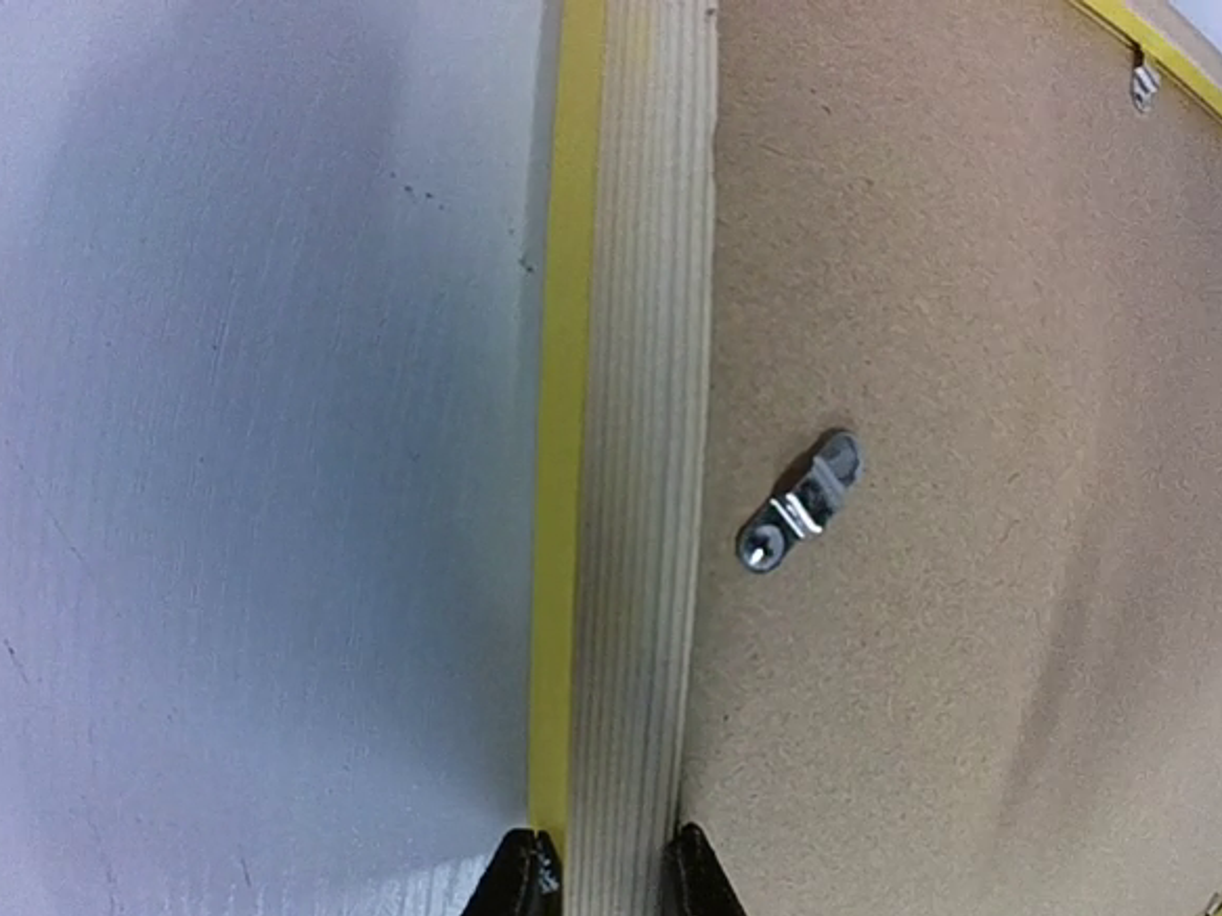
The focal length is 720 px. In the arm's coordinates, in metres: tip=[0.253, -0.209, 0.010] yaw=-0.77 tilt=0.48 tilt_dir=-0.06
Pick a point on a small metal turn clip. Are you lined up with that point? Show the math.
Small metal turn clip: pixel (803, 504)
Going straight down, the gripper lands at: (600, 859)
Gap right in the picture ≈ 0.035 m
Gap up in the picture ≈ 0.048 m
Picture right, in the arm's axes = (cos(yaw), sin(yaw)) = (cos(-0.77), sin(-0.77)) = (0.718, -0.696)
Picture up, in the arm's axes = (-sin(yaw), cos(yaw)) = (0.696, 0.718)
Move = gap right × picture right + gap up × picture up = 0.035 × (0.718, -0.696) + 0.048 × (0.696, 0.718) = (0.059, 0.010) m
New position = tip + move = (0.253, -0.209) + (0.059, 0.010) = (0.312, -0.199) m
Distance to move = √(0.059² + 0.010²) = 0.060 m
Lined up (within 0.02 m)? 0.060 ≥ 0.02, so no
